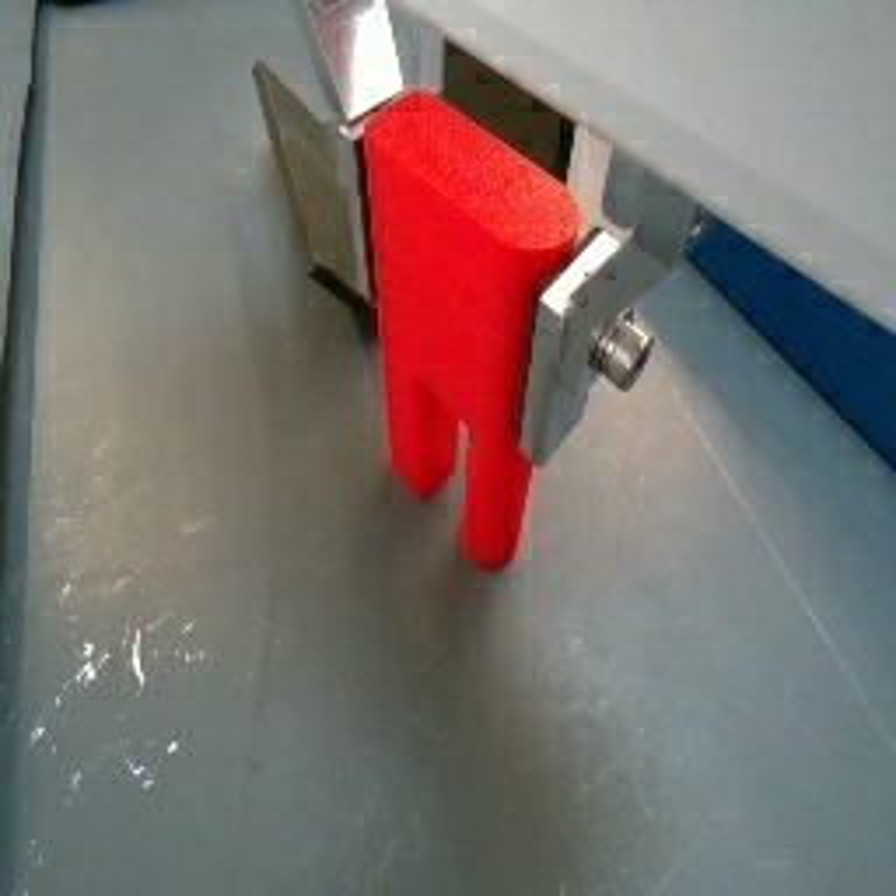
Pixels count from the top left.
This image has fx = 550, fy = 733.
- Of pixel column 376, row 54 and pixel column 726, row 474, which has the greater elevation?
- pixel column 376, row 54
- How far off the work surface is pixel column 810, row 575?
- 0.0 centimeters
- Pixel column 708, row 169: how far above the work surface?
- 12.9 centimeters
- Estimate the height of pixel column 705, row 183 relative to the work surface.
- 12.7 centimeters
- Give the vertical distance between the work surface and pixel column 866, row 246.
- 13.0 centimeters
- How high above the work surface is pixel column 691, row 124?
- 13.2 centimeters
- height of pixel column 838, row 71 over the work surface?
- 14.1 centimeters
